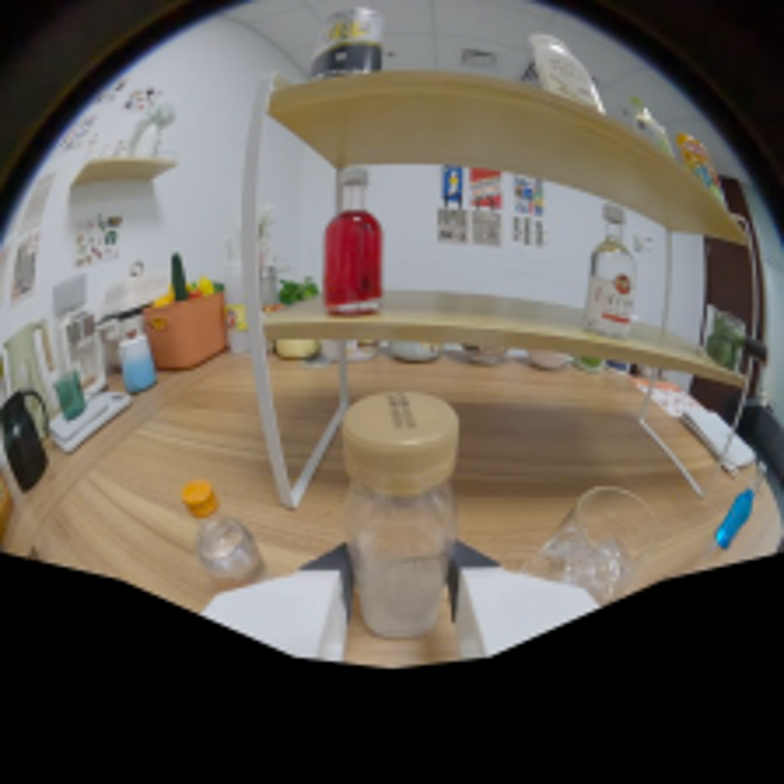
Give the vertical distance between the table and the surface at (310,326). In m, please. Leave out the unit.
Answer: 0.157
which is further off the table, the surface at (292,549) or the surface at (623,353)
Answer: surface at (623,353)
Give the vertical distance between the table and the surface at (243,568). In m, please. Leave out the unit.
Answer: 0.051
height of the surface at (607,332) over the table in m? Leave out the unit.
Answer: 0.164
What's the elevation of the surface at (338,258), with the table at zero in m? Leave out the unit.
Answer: 0.196
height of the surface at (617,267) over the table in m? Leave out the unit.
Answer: 0.210
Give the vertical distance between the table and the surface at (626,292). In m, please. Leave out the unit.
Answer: 0.195
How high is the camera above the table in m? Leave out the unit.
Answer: 0.193
